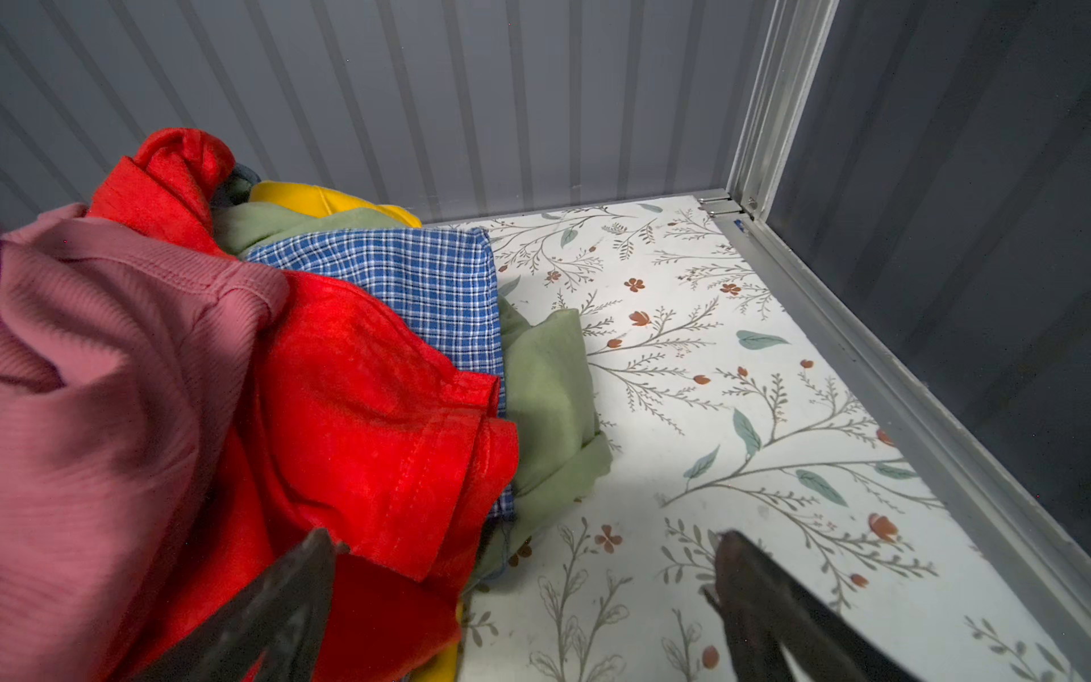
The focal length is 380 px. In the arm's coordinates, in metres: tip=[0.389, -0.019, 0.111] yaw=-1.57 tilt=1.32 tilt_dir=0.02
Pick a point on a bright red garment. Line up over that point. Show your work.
Bright red garment: at (369, 446)
Spot straight below the gripper: (541, 654)
Gap right in the picture: about -0.052 m
Gap up in the picture: about 0.035 m
Picture right, in the arm's axes = (cos(yaw), sin(yaw)) = (cos(-1.57), sin(-1.57)) = (0.001, -1.000)
Picture up, in the arm's axes = (-sin(yaw), cos(yaw)) = (1.000, 0.001)
Move = gap right * picture right + gap up * picture up = -0.052 * (0.001, -1.000) + 0.035 * (1.000, 0.001) = (0.035, 0.052) m
Goal = tip + move = (0.389, -0.019) + (0.035, 0.052) = (0.424, 0.033) m
Distance to move = sqrt(0.035^2 + 0.052^2) = 0.063 m
Lined up before moving (within 0.02 m)? 0.063 >= 0.02, so no
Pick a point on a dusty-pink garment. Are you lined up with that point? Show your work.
Dusty-pink garment: at (134, 318)
Spot straight below the gripper: (541, 654)
Gap right in the picture: about -0.112 m
Gap up in the picture: about 0.051 m
Picture right, in the arm's axes = (cos(yaw), sin(yaw)) = (cos(-1.57), sin(-1.57)) = (0.001, -1.000)
Picture up, in the arm's axes = (-sin(yaw), cos(yaw)) = (1.000, 0.001)
Move = gap right * picture right + gap up * picture up = -0.112 * (0.001, -1.000) + 0.051 * (1.000, 0.001) = (0.051, 0.112) m
Goal = tip + move = (0.389, -0.019) + (0.051, 0.112) = (0.440, 0.093) m
Distance to move = sqrt(0.051^2 + 0.112^2) = 0.123 m
Lined up (within 0.02 m)? 0.123 >= 0.02, so no
